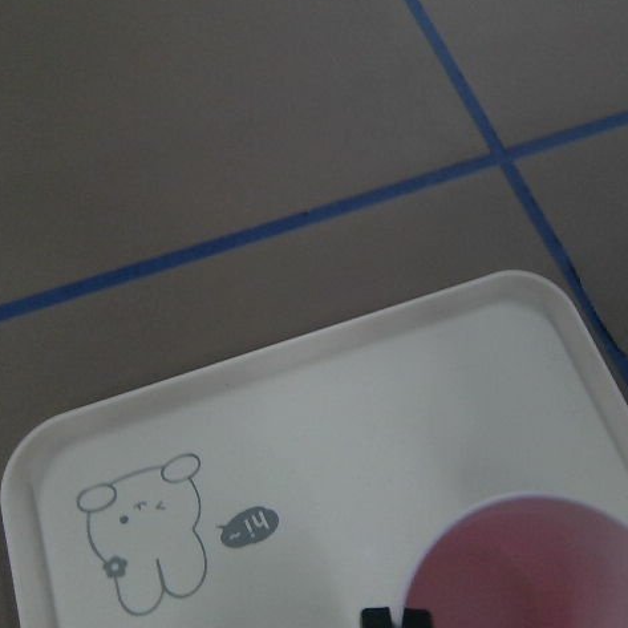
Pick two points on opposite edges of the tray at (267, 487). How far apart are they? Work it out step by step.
Physical size ≈ 31.1 cm
Edge pixels: (12, 564), (621, 396)
Size in pixels = √((621 − 12)² + (564 − 396)²) = 632 px
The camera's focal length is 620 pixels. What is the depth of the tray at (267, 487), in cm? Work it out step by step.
Depth = focal length × physical size ÷ size in pixels = 620 × 31.1 ÷ 632 = 30.5 cm
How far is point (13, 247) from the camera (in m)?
0.349
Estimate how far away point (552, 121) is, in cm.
41.4
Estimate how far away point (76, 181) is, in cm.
36.9
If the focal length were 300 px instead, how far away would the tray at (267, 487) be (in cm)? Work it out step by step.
Depth = focal length × physical size ÷ size in pixels = 300 × 31.1 ÷ 632 = 14.8 cm
